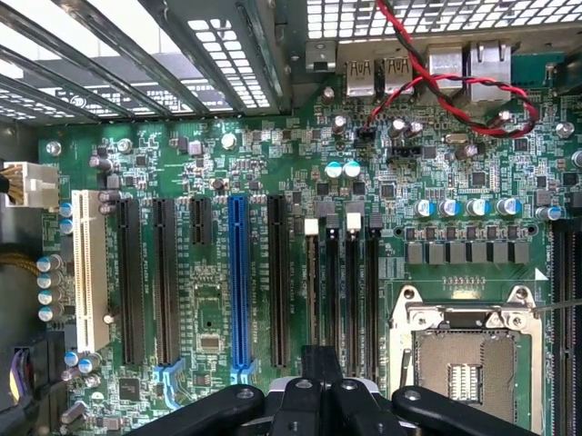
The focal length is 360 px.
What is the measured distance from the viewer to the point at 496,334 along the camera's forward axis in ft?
0.596

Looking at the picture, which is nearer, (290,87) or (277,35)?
(277,35)

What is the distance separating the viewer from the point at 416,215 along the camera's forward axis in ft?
0.612

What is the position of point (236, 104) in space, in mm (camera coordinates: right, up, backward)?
(-26, 57, -173)

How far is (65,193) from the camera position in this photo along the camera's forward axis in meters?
0.201

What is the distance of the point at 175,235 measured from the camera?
0.197 meters

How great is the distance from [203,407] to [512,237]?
0.556 ft

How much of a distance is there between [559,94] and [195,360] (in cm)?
23.6

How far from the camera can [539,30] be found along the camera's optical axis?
0.145 metres

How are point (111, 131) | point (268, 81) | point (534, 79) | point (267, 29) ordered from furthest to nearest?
point (111, 131) → point (534, 79) → point (268, 81) → point (267, 29)

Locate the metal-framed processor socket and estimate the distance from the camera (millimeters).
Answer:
(468, 358), 184 millimeters

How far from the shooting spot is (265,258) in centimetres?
19.4

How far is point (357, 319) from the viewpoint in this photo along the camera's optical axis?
188mm

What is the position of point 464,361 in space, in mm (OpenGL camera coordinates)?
(91, -72, -185)

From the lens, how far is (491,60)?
15.2cm

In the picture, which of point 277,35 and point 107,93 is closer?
point 277,35

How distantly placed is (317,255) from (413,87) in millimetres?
95

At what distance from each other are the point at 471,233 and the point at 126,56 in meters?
0.173
